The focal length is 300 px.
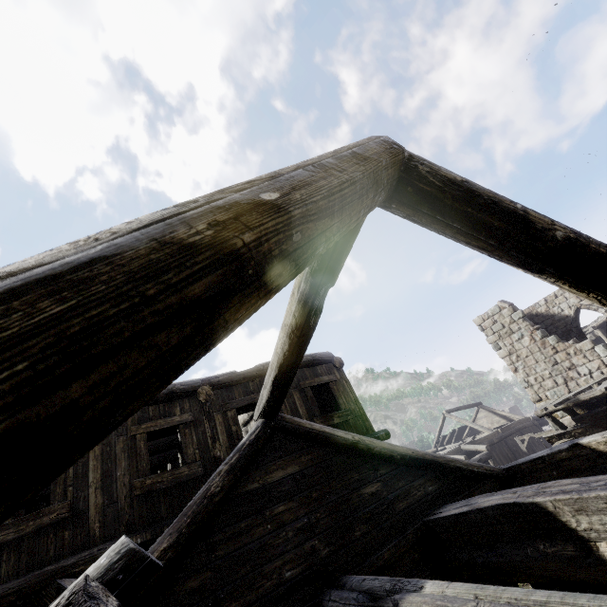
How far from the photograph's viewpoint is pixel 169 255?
0.75 meters

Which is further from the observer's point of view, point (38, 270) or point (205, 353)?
point (205, 353)

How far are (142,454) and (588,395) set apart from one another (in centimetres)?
1529

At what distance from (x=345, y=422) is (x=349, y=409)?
1.36 ft

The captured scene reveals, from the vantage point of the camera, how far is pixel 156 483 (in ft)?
20.9

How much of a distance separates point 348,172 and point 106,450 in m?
7.64

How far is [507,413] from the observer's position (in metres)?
30.5

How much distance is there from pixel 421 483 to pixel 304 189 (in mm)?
6312

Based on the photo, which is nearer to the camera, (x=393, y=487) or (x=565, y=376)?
(x=393, y=487)

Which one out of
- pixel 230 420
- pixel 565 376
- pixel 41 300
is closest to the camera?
pixel 41 300

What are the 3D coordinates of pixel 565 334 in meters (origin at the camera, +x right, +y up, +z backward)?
(15.63, -1.84, -18.09)

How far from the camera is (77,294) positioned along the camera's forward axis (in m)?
0.59

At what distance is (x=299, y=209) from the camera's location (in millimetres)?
1114

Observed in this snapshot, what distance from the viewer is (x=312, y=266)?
3023 mm

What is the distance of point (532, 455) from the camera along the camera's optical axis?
5984 millimetres

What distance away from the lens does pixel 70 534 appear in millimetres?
5477

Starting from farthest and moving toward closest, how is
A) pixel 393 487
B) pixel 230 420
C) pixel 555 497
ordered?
pixel 230 420
pixel 393 487
pixel 555 497

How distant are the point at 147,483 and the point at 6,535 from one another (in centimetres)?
214

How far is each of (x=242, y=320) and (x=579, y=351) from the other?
17.6 m

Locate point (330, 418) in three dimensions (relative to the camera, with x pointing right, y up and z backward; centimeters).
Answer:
(78, -335, -881)

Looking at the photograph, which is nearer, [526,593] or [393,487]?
[526,593]

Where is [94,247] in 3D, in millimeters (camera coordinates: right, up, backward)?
(-468, 126, -679)

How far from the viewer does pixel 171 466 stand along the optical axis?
1263 cm
